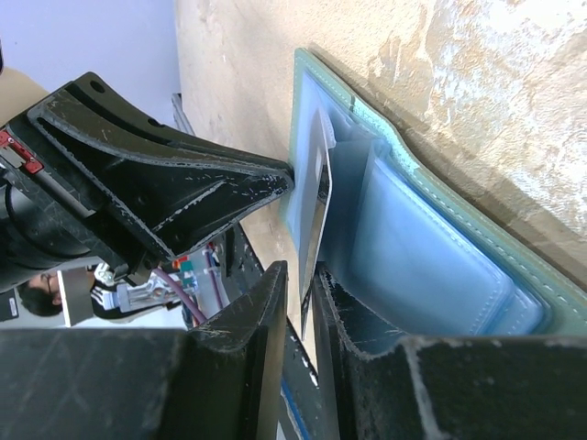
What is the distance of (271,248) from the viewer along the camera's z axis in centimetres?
27.9

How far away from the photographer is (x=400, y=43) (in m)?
0.11

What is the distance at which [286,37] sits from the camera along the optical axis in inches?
7.46

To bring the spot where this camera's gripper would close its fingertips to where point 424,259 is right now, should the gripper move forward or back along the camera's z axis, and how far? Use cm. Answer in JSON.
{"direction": "back", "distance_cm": 3.7}

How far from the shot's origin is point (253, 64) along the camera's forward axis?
0.797ft

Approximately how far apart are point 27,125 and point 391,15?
0.15 meters

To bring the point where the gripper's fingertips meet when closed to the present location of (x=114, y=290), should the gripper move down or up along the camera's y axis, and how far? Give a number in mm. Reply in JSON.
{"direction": "down", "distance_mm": 110}

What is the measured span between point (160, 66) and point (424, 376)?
671 millimetres

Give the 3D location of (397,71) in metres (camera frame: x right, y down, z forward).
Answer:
(0.032, -0.050, 0.118)

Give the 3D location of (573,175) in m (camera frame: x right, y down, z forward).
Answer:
(0.057, -0.010, 0.075)

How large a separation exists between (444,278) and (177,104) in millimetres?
620

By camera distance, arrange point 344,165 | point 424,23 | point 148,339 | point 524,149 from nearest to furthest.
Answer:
point 148,339, point 524,149, point 424,23, point 344,165

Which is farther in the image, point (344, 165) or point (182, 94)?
point (182, 94)

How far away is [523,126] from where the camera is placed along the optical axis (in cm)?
8.3

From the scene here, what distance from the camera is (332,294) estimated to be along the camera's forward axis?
0.343ft

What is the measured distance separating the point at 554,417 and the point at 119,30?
66.2 centimetres

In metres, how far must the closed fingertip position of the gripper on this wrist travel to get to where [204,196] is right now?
0.08

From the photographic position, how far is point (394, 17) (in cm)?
11.4

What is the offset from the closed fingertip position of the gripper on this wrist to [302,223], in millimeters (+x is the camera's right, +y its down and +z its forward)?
(2, -19, 32)

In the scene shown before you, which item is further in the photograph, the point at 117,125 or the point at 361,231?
the point at 117,125

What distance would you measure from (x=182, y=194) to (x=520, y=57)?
0.16 metres

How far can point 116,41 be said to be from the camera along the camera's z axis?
543mm

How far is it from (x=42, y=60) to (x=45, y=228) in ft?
1.57

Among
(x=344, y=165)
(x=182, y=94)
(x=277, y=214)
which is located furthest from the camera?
(x=182, y=94)

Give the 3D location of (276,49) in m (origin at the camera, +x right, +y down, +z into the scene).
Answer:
(-0.014, -0.100, 0.204)

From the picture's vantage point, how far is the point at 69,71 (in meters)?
0.55

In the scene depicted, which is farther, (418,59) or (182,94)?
(182,94)
